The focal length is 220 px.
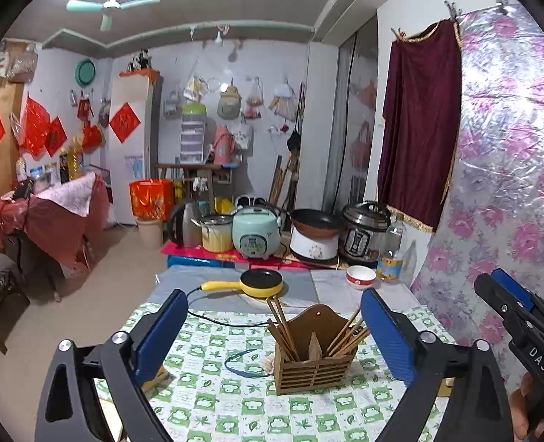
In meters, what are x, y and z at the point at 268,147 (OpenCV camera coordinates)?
(-0.045, -0.806, 2.367)

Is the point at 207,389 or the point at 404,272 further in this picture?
the point at 404,272

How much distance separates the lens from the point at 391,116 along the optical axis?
3.144ft

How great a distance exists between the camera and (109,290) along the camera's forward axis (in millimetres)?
1226

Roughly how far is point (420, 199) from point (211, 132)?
209.3 centimetres

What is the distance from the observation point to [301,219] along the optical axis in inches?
40.85

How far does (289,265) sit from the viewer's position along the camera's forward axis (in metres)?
0.977

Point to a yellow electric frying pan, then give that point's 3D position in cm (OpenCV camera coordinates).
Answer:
[260,282], at (-4.1, 21.1, 74.2)

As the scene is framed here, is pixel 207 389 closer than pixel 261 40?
Yes

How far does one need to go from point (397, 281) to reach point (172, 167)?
2076mm

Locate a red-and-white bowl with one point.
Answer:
[361, 275]

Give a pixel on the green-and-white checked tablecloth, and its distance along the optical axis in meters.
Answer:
(216,410), 0.300 meters

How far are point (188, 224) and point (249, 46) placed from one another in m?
2.187

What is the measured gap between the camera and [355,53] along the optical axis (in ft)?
5.533

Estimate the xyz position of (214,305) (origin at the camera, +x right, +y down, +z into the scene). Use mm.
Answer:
(-184, 266, 653)

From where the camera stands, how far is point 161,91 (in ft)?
6.628

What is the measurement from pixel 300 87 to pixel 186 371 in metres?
2.541

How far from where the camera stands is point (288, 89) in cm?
211.2

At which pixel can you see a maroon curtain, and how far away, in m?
(415,128), 0.817 m

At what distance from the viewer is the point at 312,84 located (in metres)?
1.957

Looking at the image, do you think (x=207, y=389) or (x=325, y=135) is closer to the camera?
(x=207, y=389)

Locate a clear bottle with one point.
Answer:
[392,251]
